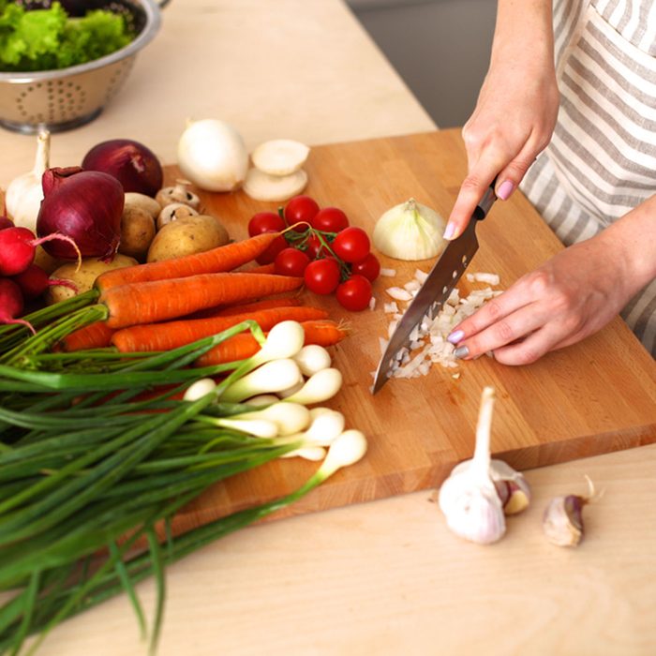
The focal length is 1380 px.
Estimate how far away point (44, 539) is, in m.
0.941
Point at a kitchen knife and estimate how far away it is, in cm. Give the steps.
Pixel: (435, 288)
Opposite edges: (373, 393), (495, 179)
Size in the image = √((495 − 373)² + (393 − 179)²) = 246 px
True size ≈ 20.1 cm
Depth = focal length × true size / size in the image = 1380 × 20.1 / 246 = 112.8 cm
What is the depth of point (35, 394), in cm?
104.2
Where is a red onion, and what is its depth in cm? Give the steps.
Pixel: (81, 212)
Opposite edges: (67, 168), (95, 256)
Size in the image = √((95 − 67)² + (256 − 168)²) = 92 px
True size ≈ 7.5 cm
Depth = focal length × true size / size in the image = 1380 × 7.5 / 92 = 112.5 cm
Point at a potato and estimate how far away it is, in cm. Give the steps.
Pixel: (82, 275)
Opposite edges: (46, 292), (133, 258)
Size in the image = √((133 − 46)² + (292 − 258)²) = 93 px
True size ≈ 7.8 cm
Depth = focal length × true size / size in the image = 1380 × 7.8 / 93 = 115.7 cm
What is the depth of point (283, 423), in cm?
103.3
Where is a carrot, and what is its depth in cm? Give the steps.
Pixel: (203, 328)
Opposite edges: (111, 341), (325, 311)
Size in the image = √((325 − 111)² + (341 − 311)²) = 216 px
True size ≈ 17.2 cm
Depth = focal length × true size / size in the image = 1380 × 17.2 / 216 = 109.9 cm
